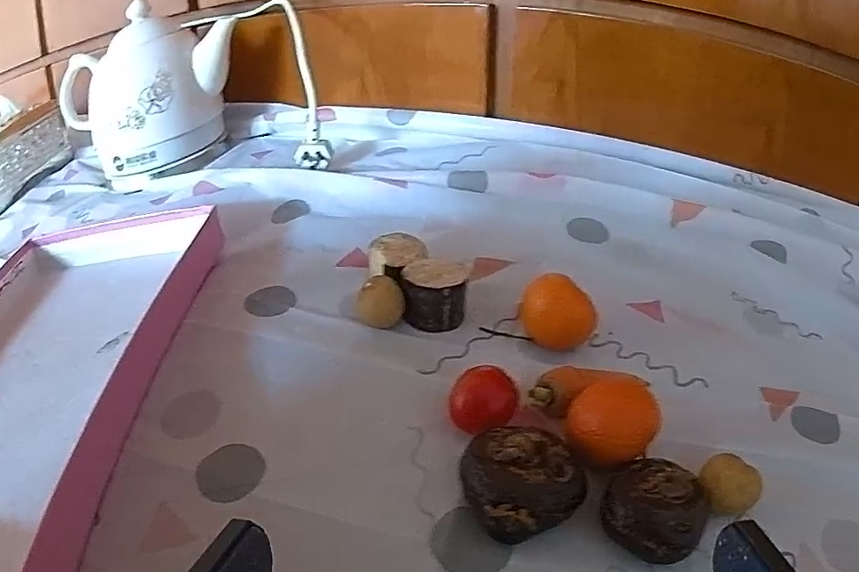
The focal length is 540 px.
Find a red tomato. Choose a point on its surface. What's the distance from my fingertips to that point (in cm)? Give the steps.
Where the fingertips would meet: pixel (494, 510), depth: about 12.9 cm
Red tomato: pixel (483, 398), depth: about 21.9 cm
Forward = object depth - fingertip depth = 21.9 - 12.9 = 9.0 cm
Right of the fingertips: about -0.4 cm
Down from the fingertips: about -2.1 cm
Distance = sqrt(forward^2 + right^2 + down^2) = sqrt(9.0^2 + (-0.4)^2 + (-2.1)^2) = 9.3 cm
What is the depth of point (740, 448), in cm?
22.8
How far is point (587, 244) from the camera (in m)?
0.351
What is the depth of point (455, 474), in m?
0.211
